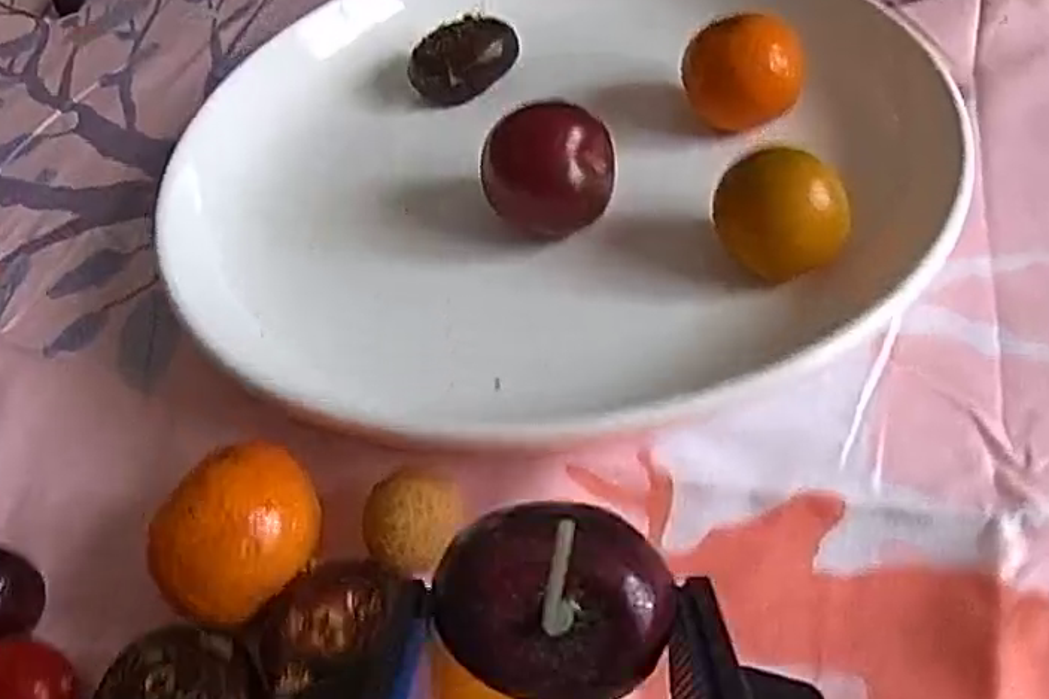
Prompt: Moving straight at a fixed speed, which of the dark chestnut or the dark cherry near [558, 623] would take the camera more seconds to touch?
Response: the dark chestnut

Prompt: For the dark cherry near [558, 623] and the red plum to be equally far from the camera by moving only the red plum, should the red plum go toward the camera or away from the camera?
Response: toward the camera

